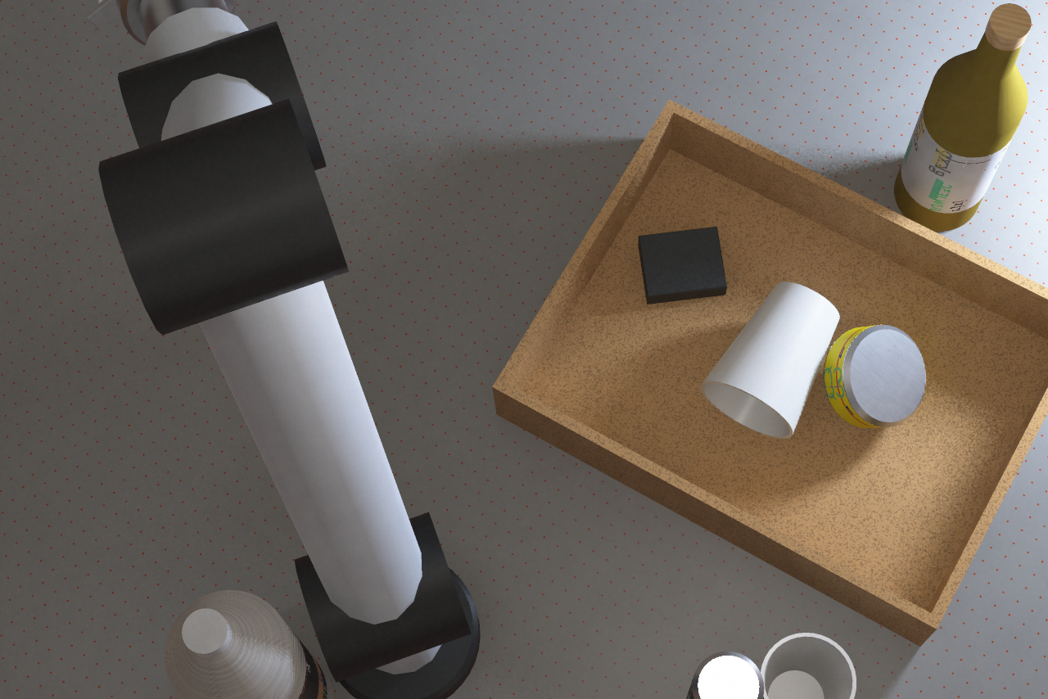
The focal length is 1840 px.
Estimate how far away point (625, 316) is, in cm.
159.5
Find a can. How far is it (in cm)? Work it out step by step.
Position in the image: (874, 376)
Edges: (824, 376), (925, 376)
Size in pixels = 925 - 824 = 101 px
Physical size ≈ 8.8 cm
Distance from the camera = focal length · physical size / size in pixels = 1840 · 8.8 / 101 = 160.3 cm
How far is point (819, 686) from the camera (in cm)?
148.2
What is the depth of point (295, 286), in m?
0.974
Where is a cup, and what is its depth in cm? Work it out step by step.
Position in the image: (774, 361)
Edges: (740, 423), (808, 287)
Size in pixels = √((808 - 740)² + (423 - 287)²) = 152 px
Physical size ≈ 13.0 cm
Distance from the camera = focal length · physical size / size in pixels = 1840 · 13.0 / 152 = 157.4 cm
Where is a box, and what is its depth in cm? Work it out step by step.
Position in the image: (682, 265)
Edges: (641, 270), (722, 260)
Size in pixels = √((722 - 641)² + (270 - 260)²) = 82 px
Physical size ≈ 7.0 cm
Distance from the camera = focal length · physical size / size in pixels = 1840 · 7.0 / 82 = 157.1 cm
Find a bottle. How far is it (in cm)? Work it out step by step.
Position in the image: (965, 127)
Edges: (927, 95), (1013, 136)
Size in pixels = √((1013 - 927)² + (136 - 95)²) = 95 px
Physical size ≈ 7.5 cm
Distance from the camera = focal length · physical size / size in pixels = 1840 · 7.5 / 95 = 145.3 cm
